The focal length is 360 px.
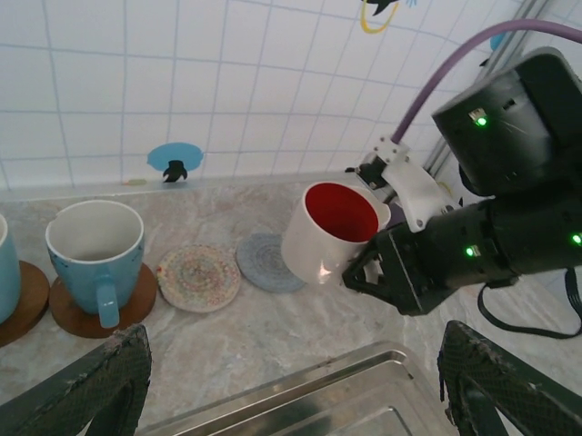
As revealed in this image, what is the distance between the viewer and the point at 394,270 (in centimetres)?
25.8

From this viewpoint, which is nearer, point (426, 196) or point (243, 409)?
point (426, 196)

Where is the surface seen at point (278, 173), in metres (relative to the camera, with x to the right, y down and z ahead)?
(-0.022, -0.093, 0.715)

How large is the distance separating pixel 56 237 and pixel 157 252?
0.157 meters

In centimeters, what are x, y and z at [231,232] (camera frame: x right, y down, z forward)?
(-8.8, 2.0, 53.6)

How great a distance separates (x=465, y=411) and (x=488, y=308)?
1.858 ft

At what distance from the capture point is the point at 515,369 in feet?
0.218

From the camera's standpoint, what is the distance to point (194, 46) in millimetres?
483

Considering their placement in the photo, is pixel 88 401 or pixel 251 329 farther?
pixel 251 329

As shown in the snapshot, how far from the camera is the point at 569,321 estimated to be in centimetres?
59.6

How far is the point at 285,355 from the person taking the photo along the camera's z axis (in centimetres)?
41.2

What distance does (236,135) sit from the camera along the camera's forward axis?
613 mm

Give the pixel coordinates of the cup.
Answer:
[332,232]

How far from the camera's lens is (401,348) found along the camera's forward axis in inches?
17.84

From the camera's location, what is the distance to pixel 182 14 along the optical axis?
1.477ft

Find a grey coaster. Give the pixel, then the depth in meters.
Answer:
(268, 262), 0.503 meters

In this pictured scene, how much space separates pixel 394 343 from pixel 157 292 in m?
0.303

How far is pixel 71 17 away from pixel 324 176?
496 mm

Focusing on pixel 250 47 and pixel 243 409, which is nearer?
pixel 243 409
